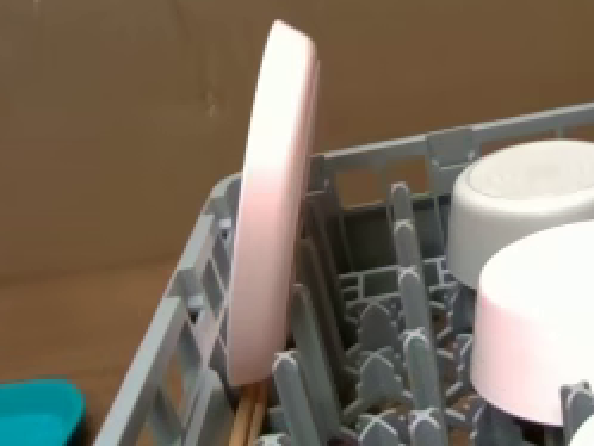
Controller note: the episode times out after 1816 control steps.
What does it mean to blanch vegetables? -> Boil them briefly, then cool them quickly.
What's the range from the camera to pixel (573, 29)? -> 55.5 cm
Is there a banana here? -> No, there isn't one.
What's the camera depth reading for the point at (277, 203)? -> 31.4 cm
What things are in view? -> A grey dish rack holds a pale pink dish standing on edge, upside-down white and pale pink bowls or cups, and wooden sticks, with a teal object beside it.
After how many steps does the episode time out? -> The episode times out after 1816 control steps.
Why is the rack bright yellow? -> It isn't yellow; the rack is grey.
